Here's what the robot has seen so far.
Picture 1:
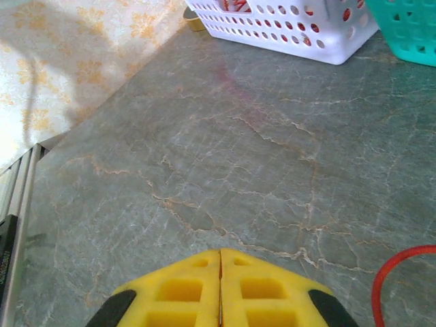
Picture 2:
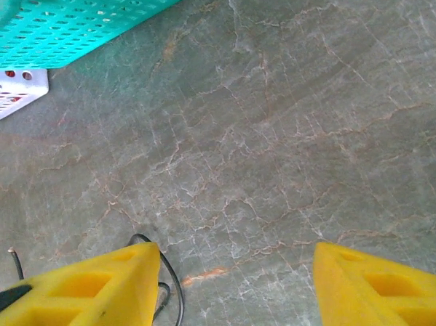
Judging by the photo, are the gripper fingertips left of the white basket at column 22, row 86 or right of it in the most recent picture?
right
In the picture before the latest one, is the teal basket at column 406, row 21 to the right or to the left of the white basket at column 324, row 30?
right
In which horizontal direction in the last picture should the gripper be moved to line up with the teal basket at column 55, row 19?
left
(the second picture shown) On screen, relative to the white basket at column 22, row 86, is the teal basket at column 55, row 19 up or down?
up
